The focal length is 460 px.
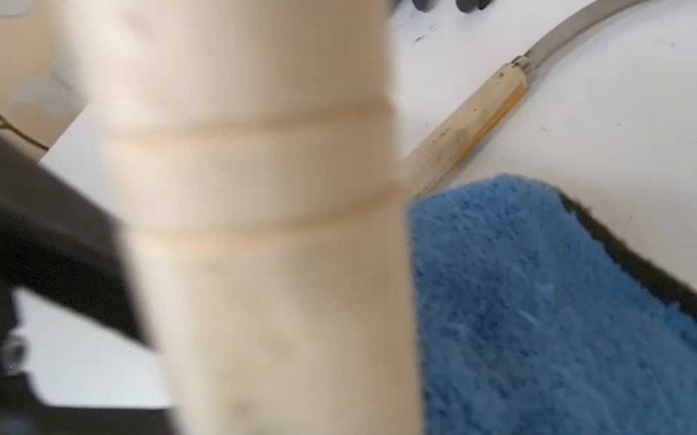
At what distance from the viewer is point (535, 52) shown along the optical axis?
0.310 meters

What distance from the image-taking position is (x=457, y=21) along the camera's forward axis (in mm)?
358

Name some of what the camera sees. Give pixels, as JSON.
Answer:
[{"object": "blue cloth", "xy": [576, 393]}]

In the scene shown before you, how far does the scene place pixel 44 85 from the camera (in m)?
0.540

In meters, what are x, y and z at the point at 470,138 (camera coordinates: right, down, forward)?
(0.075, -0.043, 0.288)

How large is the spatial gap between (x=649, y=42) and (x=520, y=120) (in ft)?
0.280

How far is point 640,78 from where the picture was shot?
0.277 meters

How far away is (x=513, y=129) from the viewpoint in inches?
11.54

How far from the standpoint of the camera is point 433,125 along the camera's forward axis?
319 millimetres

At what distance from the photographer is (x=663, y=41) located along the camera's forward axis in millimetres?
284

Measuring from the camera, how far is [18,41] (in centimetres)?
51.0

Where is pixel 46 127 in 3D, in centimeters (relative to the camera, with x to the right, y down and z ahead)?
(-35.1, -9.4, 55.5)
